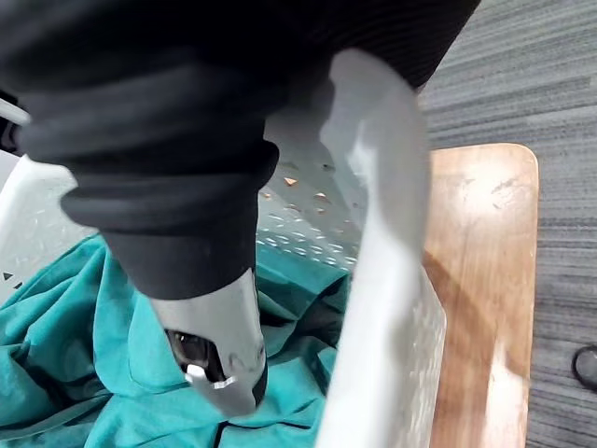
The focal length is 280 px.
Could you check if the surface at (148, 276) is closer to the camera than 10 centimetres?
yes
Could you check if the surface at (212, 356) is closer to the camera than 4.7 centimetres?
no
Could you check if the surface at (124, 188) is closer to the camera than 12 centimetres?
yes
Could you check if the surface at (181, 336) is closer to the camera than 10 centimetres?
yes
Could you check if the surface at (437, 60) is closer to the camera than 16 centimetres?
yes
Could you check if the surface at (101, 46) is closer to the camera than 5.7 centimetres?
yes
